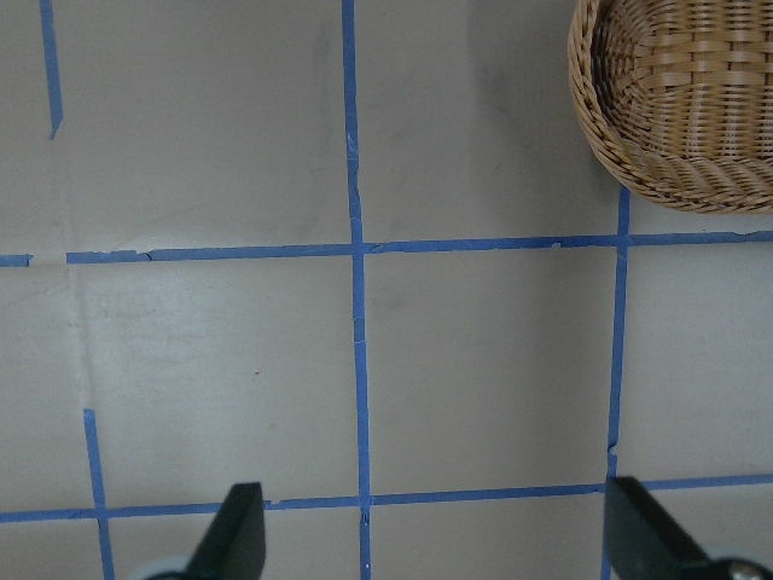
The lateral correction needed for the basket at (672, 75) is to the right.
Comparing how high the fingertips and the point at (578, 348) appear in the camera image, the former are lower.
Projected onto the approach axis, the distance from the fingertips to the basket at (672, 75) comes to 32.8 cm.
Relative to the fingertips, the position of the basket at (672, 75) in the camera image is higher.
